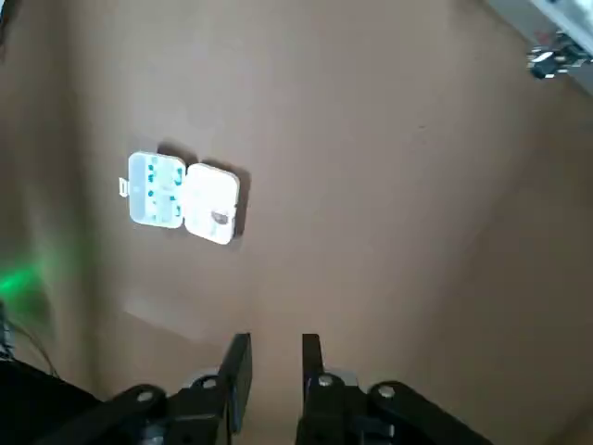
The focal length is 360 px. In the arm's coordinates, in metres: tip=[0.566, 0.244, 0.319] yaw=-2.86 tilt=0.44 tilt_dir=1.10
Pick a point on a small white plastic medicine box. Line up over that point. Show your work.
Small white plastic medicine box: at (165, 195)
Going straight down, the gripper lands at: (372, 162)
Offset right in the picture ≈ -0.289 m
Offset up in the picture ≈ -0.064 m
Picture right, in the arm's axes = (cos(yaw), sin(yaw)) = (cos(-2.86), sin(-2.86)) = (-0.961, -0.278)
Picture up, in the arm's axes = (-sin(yaw), cos(yaw)) = (0.278, -0.961)
Move = offset right · picture right + offset up · picture up = -0.289 · (-0.961, -0.278) + (-0.064) · (0.278, -0.961) = (0.260, 0.142) m
New position = tip + move = (0.566, 0.244) + (0.260, 0.142) = (0.826, 0.386) m
Length of the move = √(0.260² + 0.142²) = 0.296 m
Already lined up (within 0.02 m)? 0.296 ≥ 0.02, so no
